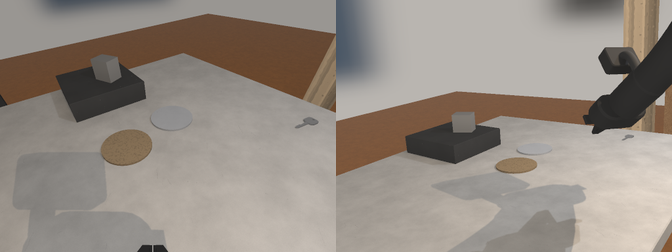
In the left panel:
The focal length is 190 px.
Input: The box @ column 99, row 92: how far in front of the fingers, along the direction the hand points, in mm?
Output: 322 millimetres from the fingertips.
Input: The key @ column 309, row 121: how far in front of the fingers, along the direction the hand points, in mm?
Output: 260 millimetres from the fingertips.
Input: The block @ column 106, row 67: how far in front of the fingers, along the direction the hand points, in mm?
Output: 333 millimetres from the fingertips.
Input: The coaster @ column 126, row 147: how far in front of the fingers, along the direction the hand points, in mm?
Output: 244 millimetres from the fingertips.
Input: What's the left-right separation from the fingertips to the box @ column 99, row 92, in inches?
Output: About 4.7 inches left.
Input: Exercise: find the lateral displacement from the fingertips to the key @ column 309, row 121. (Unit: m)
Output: For the key @ column 309, row 121: 0.301 metres right.
